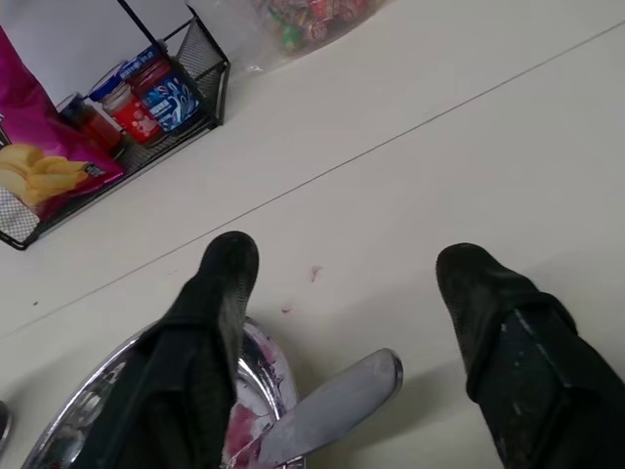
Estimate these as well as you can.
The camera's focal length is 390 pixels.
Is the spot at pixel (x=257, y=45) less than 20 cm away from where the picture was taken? no
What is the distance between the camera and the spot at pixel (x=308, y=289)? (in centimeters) It's 18.4 cm away.
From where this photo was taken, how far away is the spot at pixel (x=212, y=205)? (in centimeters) I'd estimate 29.3 cm.
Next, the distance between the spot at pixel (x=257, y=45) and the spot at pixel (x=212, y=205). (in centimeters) Just about 24.2 cm.
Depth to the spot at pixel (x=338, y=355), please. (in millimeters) The spot at pixel (x=338, y=355) sits about 152 mm away.
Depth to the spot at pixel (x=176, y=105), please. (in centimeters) Estimated at 38.2 cm.
